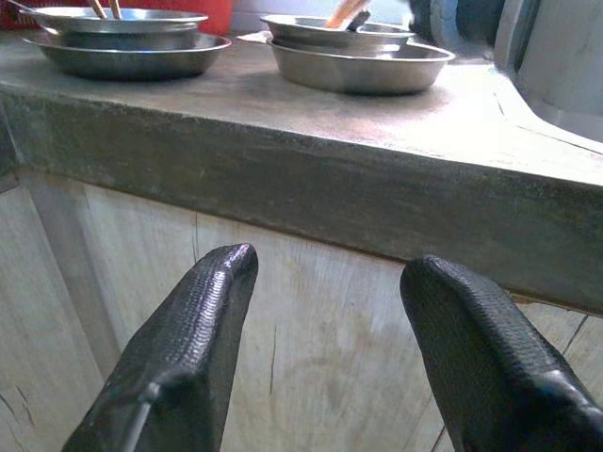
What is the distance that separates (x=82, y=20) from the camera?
29.9cm

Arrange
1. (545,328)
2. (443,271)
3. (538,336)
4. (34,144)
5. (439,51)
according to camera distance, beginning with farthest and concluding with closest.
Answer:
(439,51), (34,144), (545,328), (443,271), (538,336)

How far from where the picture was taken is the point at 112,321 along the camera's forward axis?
1.535ft

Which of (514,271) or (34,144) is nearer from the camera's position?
(514,271)

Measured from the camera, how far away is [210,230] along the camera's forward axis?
1.072 ft

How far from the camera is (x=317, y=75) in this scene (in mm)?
339

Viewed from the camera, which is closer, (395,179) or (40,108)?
(395,179)

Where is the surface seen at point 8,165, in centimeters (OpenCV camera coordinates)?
(-26.4, -5.3, 33.6)

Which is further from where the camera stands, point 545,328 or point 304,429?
point 304,429

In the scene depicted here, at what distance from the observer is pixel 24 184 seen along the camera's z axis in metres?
0.353

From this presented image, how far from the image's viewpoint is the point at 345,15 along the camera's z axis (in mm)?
359

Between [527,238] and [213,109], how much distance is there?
22.3 cm

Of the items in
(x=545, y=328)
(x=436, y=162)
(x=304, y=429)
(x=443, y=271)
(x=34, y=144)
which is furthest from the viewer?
(x=304, y=429)

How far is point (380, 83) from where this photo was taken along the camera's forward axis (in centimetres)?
32.8

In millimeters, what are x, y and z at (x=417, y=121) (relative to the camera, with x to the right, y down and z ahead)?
(83, -77, 284)

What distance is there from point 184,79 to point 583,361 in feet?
1.319

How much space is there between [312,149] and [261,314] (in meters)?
0.190

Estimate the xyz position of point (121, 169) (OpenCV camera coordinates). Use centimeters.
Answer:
(-15.0, -4.5, 30.7)

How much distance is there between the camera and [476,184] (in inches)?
8.58

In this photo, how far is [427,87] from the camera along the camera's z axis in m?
0.361

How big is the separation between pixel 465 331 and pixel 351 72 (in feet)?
0.946

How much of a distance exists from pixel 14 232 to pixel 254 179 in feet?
0.850

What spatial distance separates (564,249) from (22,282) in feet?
1.514
